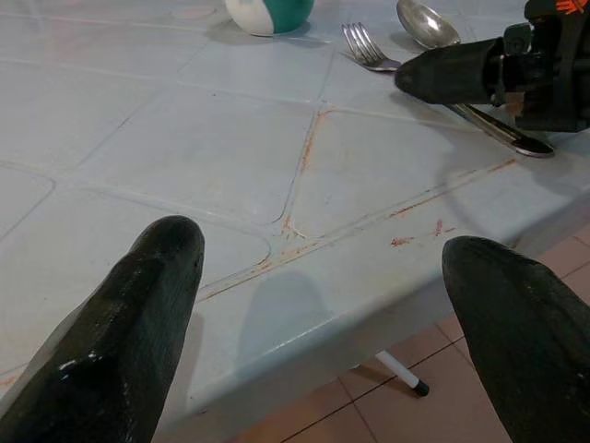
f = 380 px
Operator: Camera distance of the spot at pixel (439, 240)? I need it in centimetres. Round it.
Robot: 15 cm.
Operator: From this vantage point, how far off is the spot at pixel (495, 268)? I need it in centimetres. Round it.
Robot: Roughly 8 cm.
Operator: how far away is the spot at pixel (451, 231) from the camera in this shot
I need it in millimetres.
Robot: 151 mm, roughly.
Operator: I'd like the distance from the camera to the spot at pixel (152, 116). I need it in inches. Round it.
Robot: It's about 9 in away.
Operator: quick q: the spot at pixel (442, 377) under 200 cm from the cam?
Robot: yes
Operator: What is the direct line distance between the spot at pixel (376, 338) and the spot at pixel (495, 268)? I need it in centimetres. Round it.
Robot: The distance is about 7 cm.
